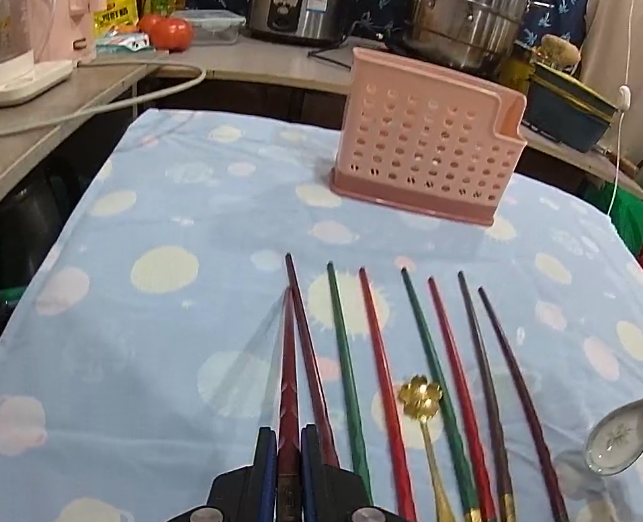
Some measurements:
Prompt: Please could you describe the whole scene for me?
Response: Red, green and dark chopsticks lie in a spread on a table covered with a light blue spotted cloth, along with a gold flower-shaped spoon, and a black gripper is at the bottom edge. A pink perforated holder stands toward the back of the table. Behind it, a kitchen counter holds a shiny metal pot, tomatoes and other kitchen items.

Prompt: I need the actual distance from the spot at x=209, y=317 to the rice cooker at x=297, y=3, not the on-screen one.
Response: Estimated: 82.9 centimeters.

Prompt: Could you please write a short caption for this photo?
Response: A gripper reaches over chopsticks laid out on a light blue, spotted tablecloth in a kitchen.

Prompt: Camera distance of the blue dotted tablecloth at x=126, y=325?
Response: The camera is 24.7 centimeters from the blue dotted tablecloth at x=126, y=325.

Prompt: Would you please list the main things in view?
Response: Chopsticks, gold flower-shaped spoon, pink perforated holder, spotted tablecloth, metal pot, tomatoes, black gripper, another spoon

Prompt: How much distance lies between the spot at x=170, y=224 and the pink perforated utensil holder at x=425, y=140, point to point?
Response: Looks like 24.5 centimeters.

